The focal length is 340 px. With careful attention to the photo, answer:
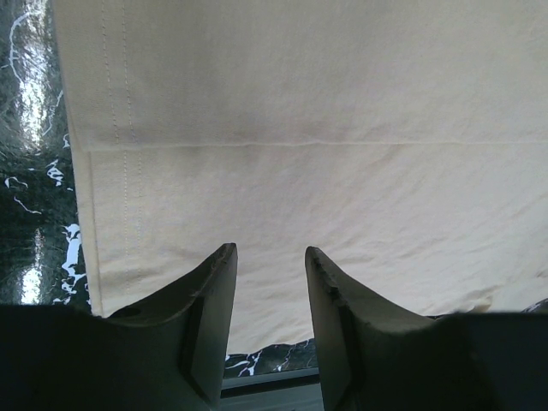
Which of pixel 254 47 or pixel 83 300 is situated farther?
pixel 83 300

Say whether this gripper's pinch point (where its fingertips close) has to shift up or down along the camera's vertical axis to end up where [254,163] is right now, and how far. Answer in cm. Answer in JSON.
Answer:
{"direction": "up", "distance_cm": 4.4}

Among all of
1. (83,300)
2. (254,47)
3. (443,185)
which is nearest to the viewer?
(254,47)

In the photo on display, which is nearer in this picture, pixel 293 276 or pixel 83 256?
pixel 83 256

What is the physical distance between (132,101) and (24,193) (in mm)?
69

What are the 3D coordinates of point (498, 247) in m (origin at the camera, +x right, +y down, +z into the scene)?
(0.234, 0.040, 0.347)

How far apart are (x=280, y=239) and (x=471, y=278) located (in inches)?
10.54

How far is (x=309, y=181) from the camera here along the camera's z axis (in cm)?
20.6

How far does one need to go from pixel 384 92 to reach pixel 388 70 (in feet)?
0.039

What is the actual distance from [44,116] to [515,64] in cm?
25.4

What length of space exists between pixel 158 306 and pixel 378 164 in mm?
175

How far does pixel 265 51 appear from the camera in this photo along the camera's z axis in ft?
0.492

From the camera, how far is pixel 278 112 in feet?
0.560

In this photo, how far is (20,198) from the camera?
15.5 cm

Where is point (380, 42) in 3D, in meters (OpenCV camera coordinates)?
(0.052, -0.083, 0.164)

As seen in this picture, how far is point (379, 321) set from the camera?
2.62 inches

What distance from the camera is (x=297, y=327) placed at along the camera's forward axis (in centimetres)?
31.4

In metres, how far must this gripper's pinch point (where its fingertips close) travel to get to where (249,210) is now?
0.060

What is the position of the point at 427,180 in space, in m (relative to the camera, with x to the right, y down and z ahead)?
(0.111, -0.021, 0.242)

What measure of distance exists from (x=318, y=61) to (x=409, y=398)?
5.96 inches

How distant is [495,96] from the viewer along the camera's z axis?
8.31 inches

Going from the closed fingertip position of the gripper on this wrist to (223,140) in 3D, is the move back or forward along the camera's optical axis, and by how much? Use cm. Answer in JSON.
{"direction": "forward", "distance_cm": 2.1}

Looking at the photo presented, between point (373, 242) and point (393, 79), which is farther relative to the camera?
point (373, 242)

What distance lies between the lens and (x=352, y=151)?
20.2 cm

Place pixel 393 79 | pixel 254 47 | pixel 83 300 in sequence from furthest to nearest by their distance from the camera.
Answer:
1. pixel 83 300
2. pixel 393 79
3. pixel 254 47

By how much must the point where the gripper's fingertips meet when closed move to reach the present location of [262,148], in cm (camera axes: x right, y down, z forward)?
(-0.5, -5.2, 3.2)

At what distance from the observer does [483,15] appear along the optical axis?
0.173 m
